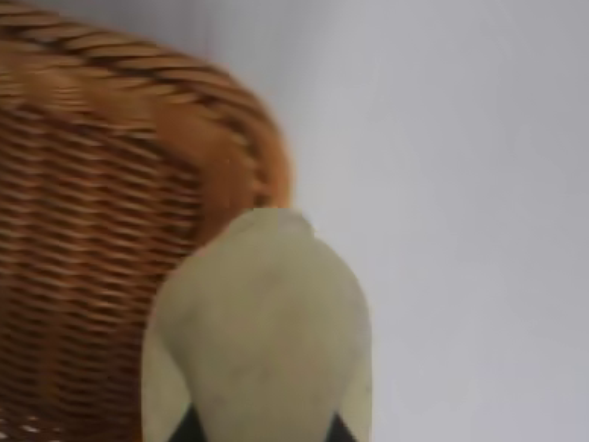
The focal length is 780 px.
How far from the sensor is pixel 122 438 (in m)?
0.288

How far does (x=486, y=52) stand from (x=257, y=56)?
87mm

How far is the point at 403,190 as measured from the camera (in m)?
0.309

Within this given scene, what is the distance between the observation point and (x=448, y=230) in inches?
12.22

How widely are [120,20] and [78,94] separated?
53 millimetres

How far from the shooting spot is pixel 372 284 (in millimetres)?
313

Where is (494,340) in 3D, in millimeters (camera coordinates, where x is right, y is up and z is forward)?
(79, -48, 314)

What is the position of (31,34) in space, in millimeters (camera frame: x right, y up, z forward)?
(-75, 53, 222)

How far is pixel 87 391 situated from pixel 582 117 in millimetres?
216

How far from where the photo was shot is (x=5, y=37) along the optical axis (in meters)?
0.227

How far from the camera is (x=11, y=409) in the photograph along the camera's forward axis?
0.955ft

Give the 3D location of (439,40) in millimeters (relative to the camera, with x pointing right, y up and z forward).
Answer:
(55, 69, 303)

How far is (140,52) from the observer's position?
8.57 inches

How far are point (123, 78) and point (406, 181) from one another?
12.4cm

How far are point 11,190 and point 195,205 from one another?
0.222 ft

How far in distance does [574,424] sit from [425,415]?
0.192 ft

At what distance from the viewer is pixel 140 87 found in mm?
236

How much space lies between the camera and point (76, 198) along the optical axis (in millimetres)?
285
